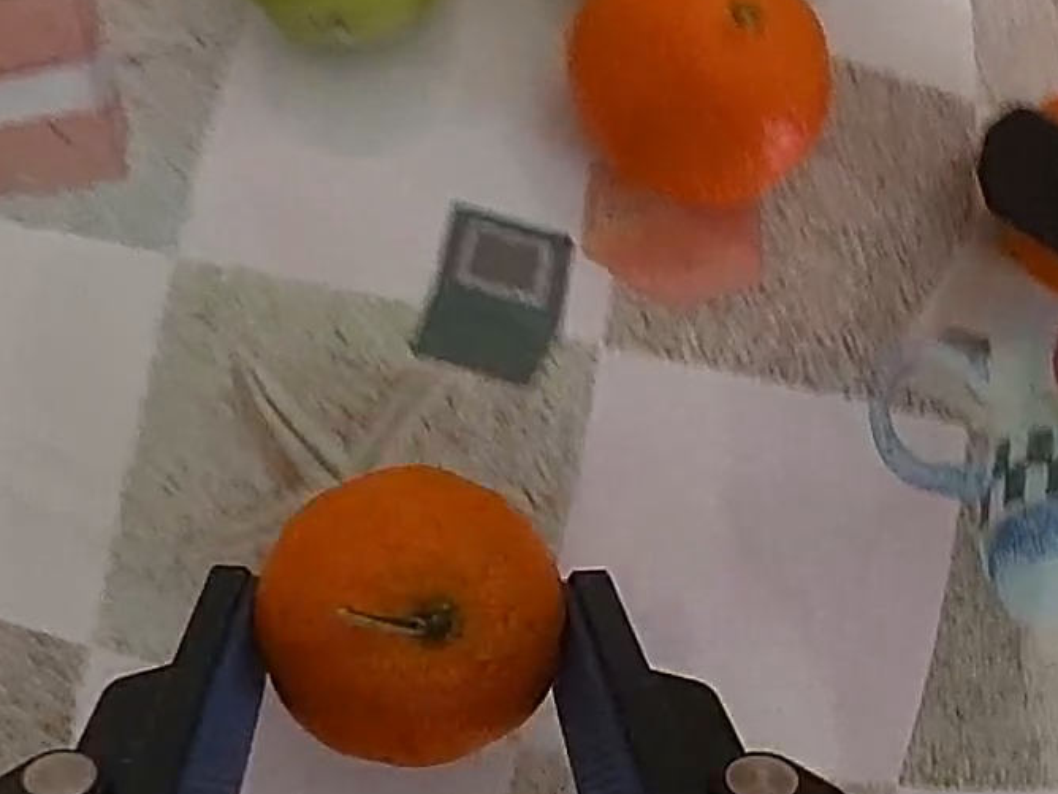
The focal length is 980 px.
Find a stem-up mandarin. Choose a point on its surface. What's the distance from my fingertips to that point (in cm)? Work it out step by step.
Where the fingertips would meet: pixel (395, 589), depth ≈ 13.1 cm
Stem-up mandarin: pixel (409, 680), depth ≈ 9.5 cm
Ahead = object depth - fingertip depth = 9.5 - 13.1 = -3.6 cm
Right of the fingertips ≈ 0.1 cm
Down from the fingertips ≈ 0.0 cm
Total distance = √(ahead² + right² + down²) = √((-3.6)² + 0.1² + 0.0²) = 3.6 cm
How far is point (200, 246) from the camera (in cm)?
14.8
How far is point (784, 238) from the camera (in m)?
0.149
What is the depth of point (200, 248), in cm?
14.8
